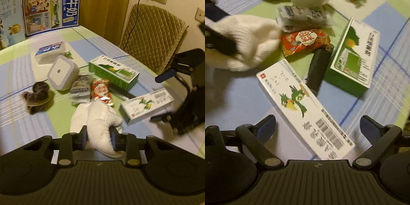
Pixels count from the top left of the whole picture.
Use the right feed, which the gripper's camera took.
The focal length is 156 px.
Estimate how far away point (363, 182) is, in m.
0.045
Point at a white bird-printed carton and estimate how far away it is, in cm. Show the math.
Pixel: (305, 102)
Edges: (290, 124), (318, 101)
Apparent size = sqrt((318 - 290)**2 + (124 - 101)**2) = 36 px
Physical size ~ 3.6 cm
Depth = focal length * physical size / apparent size = 156 * 3.6 / 36 = 15.6 cm
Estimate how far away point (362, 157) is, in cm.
6.1
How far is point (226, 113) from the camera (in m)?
0.152
